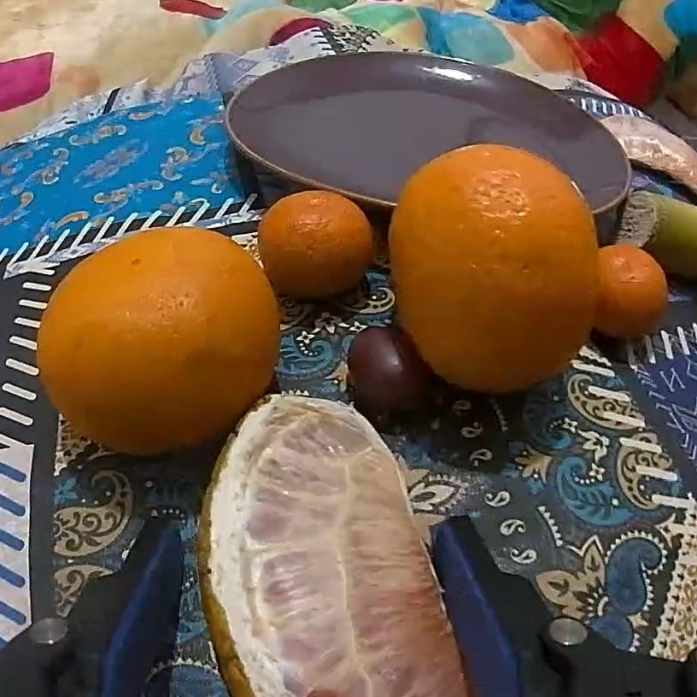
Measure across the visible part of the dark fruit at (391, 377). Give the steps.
Physical span ≈ 2.3 cm
Opposite edges: (383, 326), (397, 411)
Span in the image = sqrt((397 - 383)^2 + (411 - 326)^2) = 86 px
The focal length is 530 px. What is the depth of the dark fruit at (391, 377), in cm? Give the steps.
Depth = focal length * physical span / span in the image = 530 * 2.3 / 86 = 14.2 cm
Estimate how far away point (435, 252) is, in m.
0.113
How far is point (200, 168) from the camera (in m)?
0.226
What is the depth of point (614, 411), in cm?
14.3
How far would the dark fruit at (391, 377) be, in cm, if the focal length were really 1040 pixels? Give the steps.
Depth = focal length * physical span / span in the image = 1040 * 2.3 / 86 = 27.8 cm
